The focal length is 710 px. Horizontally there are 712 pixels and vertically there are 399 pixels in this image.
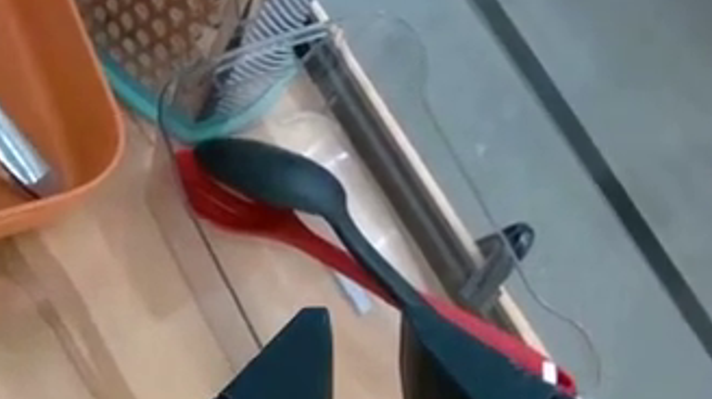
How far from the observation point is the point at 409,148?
503 millimetres

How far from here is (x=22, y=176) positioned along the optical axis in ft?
1.253

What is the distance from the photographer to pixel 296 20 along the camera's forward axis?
0.402 m

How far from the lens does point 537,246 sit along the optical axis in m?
1.667

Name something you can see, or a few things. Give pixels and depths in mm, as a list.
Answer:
- red handle [337, 250]: 417 mm

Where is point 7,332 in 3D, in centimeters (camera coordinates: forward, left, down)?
(37.3, 19.0, 7.3)

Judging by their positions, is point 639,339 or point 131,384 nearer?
point 131,384

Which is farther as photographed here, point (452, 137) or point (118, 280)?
point (452, 137)

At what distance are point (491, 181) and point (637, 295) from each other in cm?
45.9

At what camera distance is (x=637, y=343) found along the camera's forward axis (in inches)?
66.52

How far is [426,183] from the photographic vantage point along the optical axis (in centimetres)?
49.5

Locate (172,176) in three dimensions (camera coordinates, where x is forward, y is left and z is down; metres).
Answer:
(0.442, 0.116, -0.014)

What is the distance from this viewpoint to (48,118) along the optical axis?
1.349 feet

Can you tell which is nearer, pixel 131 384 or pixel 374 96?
pixel 131 384

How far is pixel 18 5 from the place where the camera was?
1.384 ft

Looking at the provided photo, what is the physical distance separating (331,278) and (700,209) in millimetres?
1737

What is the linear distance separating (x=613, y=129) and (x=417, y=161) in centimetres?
154.7

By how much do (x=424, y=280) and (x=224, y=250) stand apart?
138mm
